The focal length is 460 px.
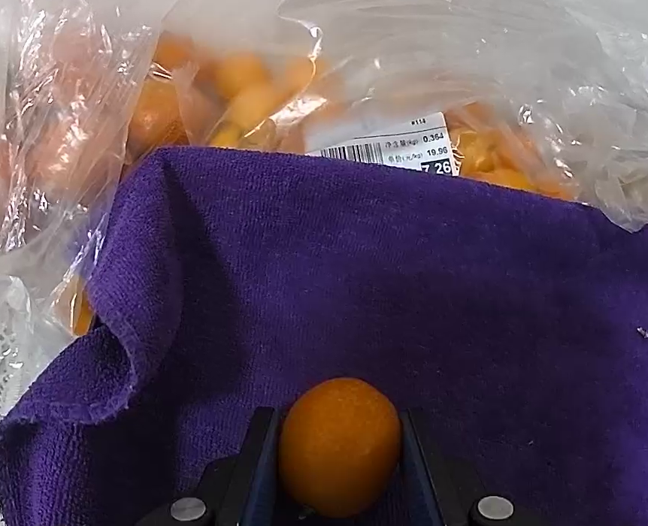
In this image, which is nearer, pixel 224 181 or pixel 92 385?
pixel 92 385

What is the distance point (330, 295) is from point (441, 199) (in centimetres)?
5.2

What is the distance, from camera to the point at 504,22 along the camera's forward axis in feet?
0.584

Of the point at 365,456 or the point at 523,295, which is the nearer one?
the point at 365,456

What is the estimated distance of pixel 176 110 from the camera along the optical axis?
15.9cm

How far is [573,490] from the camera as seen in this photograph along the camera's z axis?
0.124 m

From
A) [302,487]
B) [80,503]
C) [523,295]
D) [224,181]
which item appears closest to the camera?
[80,503]

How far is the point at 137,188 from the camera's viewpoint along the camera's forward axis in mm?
131

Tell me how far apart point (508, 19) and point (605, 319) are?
0.141 metres

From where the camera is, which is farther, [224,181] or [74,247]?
[224,181]

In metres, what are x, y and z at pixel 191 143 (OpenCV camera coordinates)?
(-0.047, -0.043, 0.158)

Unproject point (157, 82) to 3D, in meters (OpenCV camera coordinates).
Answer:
(-0.065, -0.071, 0.163)

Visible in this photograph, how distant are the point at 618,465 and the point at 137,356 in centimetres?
16.1

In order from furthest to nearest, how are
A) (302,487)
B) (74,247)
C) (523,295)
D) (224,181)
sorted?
(523,295) > (224,181) > (74,247) > (302,487)

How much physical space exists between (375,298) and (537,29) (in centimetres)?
15.0

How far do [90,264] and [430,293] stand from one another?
0.371 ft

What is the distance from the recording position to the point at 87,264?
119 mm

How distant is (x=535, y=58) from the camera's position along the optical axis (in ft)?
0.596

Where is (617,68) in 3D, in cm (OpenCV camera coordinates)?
(14.6, -10.2, 18.4)

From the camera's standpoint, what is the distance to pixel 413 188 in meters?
0.156

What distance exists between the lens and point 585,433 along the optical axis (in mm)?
138

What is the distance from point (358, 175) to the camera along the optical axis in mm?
153

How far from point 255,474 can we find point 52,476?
0.045 m
